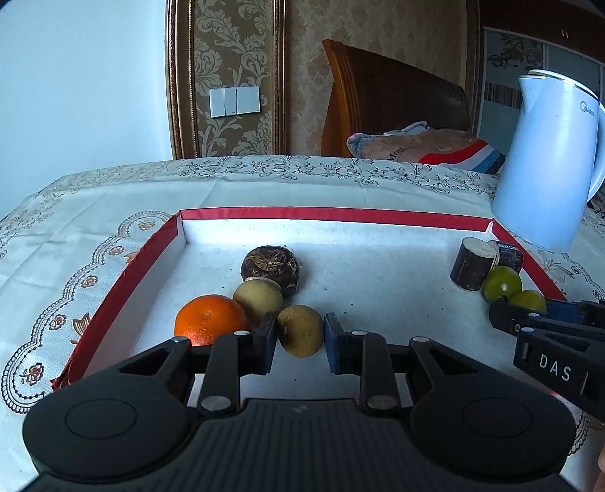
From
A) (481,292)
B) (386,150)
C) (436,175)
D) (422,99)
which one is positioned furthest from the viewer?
(422,99)

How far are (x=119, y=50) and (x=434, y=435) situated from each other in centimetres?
90.9

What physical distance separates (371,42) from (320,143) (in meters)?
0.623

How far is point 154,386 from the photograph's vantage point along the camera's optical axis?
6.1cm

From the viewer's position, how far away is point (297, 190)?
0.369 metres

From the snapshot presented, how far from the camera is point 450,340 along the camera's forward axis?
0.528ft

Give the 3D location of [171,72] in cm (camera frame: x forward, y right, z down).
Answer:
(59.0, -34.2, -47.7)

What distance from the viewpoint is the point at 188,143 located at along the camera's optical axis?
73.2 cm

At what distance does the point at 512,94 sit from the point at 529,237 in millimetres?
3435

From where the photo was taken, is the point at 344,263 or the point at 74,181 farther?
the point at 74,181

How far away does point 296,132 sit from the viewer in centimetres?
103.6

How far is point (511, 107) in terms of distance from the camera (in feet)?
7.519

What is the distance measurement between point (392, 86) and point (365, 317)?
137.0cm

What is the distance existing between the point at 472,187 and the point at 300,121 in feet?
2.562

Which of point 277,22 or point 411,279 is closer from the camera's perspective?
point 411,279

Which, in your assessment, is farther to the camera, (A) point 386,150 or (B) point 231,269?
(A) point 386,150

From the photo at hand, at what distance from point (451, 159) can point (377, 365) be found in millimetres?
1241

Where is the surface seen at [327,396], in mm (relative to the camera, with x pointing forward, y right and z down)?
(135, 15, 76)

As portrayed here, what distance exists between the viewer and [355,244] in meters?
0.251

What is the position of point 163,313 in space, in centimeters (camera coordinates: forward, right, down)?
(17.9, -9.5, 4.3)

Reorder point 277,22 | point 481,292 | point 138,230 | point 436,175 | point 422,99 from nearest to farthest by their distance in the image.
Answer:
point 481,292, point 138,230, point 436,175, point 277,22, point 422,99

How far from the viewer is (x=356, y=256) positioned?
0.783 ft

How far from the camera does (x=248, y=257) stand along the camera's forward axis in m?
0.198
